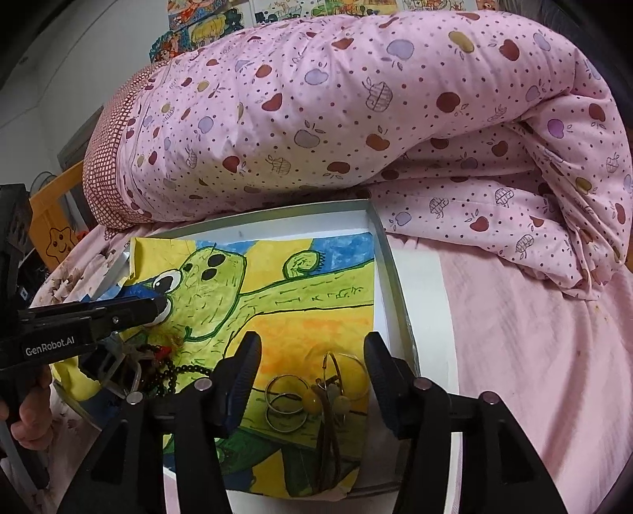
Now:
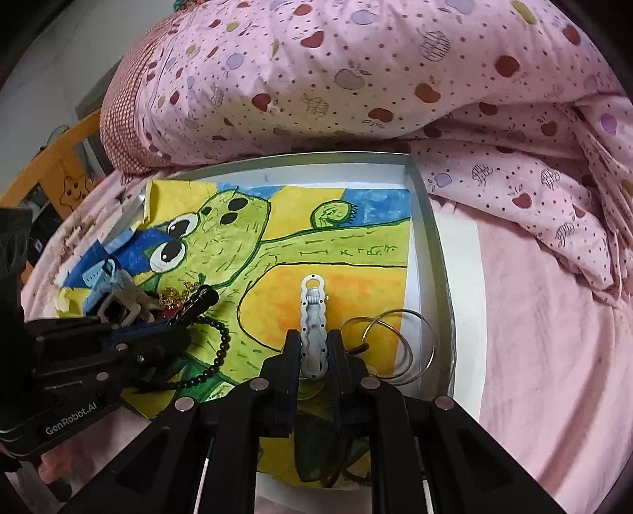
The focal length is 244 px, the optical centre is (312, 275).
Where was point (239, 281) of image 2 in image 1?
[222, 332]
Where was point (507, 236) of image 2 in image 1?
[470, 260]
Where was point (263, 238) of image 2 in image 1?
[241, 291]
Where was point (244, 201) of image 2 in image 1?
[222, 257]
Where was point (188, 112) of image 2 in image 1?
[166, 173]
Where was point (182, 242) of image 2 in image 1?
[168, 298]
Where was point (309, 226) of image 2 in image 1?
[282, 277]
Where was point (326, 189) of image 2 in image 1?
[295, 241]
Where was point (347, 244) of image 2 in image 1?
[318, 291]
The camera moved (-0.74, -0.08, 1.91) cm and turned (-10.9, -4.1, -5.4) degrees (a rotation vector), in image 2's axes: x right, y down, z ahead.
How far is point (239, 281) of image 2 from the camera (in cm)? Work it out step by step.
Match in image 1: (222, 332)
Lens distortion: small
Without the rotation = (222, 332) rotated by (10.9, 4.1, 5.4) degrees = (241, 276)
Parallax in y = 276 − 281 = -5 px, too small to triangulate
Estimated depth ≈ 18.6 cm
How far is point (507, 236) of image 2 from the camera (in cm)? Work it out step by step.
Match in image 1: (470, 260)
Lens distortion: too large to triangulate
Estimated depth ≈ 16.6 cm
